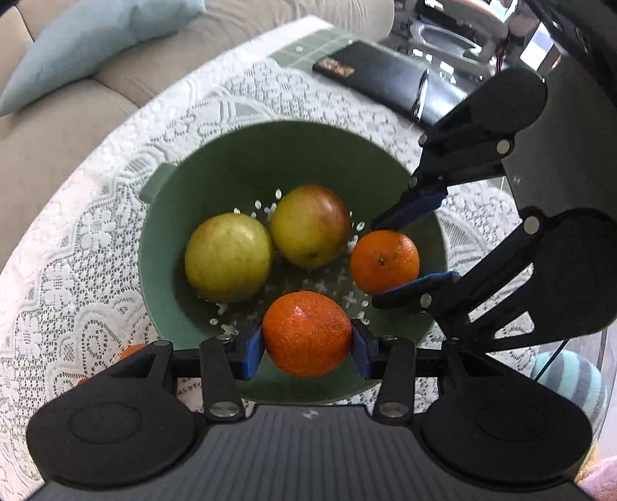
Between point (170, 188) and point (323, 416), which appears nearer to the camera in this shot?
point (323, 416)

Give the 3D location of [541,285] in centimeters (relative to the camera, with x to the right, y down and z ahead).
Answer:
(8.2, 1.0, 7.7)

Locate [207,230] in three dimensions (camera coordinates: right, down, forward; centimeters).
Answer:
(-6.9, -1.8, 18.4)

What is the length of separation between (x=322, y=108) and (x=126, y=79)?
35.5 cm

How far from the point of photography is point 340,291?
24.2 cm

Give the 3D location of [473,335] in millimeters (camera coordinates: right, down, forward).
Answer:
(67, 32, 102)

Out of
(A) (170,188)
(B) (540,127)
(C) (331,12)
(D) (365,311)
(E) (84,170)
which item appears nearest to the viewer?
(B) (540,127)

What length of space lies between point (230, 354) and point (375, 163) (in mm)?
172

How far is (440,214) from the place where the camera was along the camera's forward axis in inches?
11.18

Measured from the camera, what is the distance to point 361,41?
390 mm

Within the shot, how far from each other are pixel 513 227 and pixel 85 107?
655mm

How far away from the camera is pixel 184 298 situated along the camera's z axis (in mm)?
187

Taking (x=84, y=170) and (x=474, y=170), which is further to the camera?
(x=84, y=170)

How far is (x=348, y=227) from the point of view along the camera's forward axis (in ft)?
0.70

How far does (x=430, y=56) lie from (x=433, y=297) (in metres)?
1.49

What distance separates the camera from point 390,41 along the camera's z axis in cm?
102.9

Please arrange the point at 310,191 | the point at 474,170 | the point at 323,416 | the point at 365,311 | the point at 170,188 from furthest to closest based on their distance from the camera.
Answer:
the point at 365,311, the point at 310,191, the point at 170,188, the point at 474,170, the point at 323,416

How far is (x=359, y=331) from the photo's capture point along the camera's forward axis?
0.13 m

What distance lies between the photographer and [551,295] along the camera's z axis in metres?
0.07

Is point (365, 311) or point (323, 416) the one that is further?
point (365, 311)

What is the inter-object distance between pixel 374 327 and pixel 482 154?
0.14 metres

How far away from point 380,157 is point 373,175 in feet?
0.06

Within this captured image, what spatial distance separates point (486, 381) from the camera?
62 mm
